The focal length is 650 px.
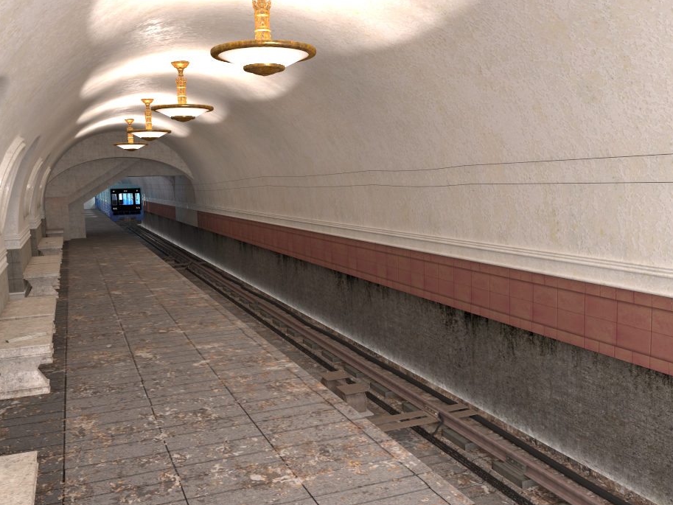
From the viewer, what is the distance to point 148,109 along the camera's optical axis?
15074 millimetres

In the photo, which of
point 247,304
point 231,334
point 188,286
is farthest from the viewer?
point 247,304

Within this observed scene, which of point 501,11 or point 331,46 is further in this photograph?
point 331,46

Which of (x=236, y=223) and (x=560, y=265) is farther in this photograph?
(x=236, y=223)

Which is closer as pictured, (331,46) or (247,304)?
(331,46)

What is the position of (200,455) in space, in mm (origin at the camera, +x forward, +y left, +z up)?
(4930, 1033, -1536)

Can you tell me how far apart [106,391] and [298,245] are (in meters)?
8.41

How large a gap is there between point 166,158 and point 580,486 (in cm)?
2102

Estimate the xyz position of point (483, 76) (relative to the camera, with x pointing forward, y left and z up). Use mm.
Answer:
(6686, -1493, 1794)

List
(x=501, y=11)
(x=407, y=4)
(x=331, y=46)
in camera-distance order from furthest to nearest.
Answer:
(x=331, y=46), (x=407, y=4), (x=501, y=11)

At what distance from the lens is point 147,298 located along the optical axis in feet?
38.8

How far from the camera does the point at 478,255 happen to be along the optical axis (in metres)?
8.15

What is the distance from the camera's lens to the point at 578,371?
682cm

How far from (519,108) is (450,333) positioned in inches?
143

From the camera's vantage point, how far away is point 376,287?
1124cm

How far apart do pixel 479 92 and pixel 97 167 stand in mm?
20563

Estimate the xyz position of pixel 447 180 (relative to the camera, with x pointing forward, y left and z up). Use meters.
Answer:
(8.51, -1.43, 0.93)

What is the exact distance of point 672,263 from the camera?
218 inches

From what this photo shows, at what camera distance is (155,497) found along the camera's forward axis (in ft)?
14.0

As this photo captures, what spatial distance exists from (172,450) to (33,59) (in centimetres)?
329

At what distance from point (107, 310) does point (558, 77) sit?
7998 mm

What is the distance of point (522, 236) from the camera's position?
7.33 metres

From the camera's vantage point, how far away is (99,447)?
5.11 meters
